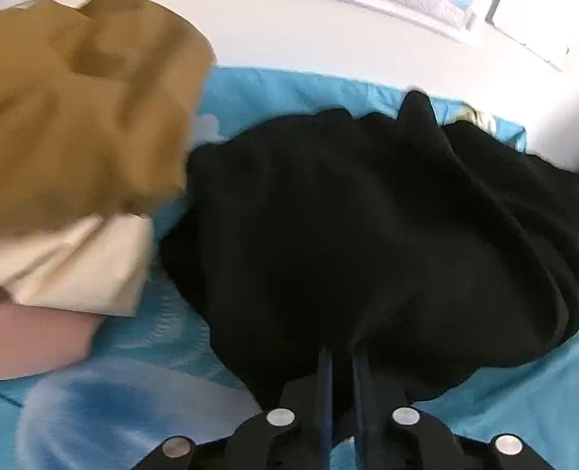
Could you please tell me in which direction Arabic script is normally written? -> Arabic script is normally written from right to left.
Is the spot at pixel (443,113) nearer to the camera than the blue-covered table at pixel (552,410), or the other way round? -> The blue-covered table at pixel (552,410)
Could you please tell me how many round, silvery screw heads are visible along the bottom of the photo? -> There are four round, silvery screw heads visible.
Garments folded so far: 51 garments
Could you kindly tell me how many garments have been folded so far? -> 51 garments
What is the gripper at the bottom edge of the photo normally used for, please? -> Grasping and holding objects
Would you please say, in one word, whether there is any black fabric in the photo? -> Yes
